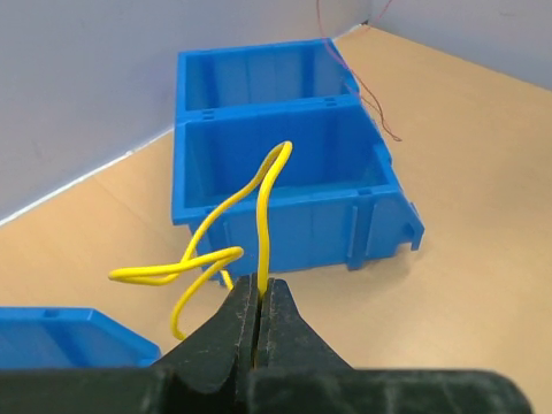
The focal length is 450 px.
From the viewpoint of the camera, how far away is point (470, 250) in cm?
48.9

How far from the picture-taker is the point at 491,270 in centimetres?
46.9

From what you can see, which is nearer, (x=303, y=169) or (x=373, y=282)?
(x=373, y=282)

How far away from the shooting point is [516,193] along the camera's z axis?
0.549m

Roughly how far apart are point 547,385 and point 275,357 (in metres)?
0.405

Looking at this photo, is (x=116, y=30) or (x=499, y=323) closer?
(x=499, y=323)

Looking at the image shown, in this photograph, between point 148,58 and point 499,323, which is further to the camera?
point 148,58

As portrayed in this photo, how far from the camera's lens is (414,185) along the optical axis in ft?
1.853

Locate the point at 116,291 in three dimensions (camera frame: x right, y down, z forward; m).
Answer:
(-0.167, 0.089, 0.469)

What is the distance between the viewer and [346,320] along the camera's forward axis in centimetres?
43.4

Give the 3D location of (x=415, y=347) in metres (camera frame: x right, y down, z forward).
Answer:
(0.131, 0.132, 0.410)

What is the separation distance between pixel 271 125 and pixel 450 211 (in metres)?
0.234

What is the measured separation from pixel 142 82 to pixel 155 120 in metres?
0.061

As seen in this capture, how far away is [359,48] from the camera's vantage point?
822 millimetres

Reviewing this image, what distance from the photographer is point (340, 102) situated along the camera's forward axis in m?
0.500

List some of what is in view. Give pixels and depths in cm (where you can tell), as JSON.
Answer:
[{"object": "two-compartment bin", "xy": [290, 184], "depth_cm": 56.5}, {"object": "yellow cable", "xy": [265, 200]}]

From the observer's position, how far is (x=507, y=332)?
417mm

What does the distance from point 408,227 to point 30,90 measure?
1.427ft
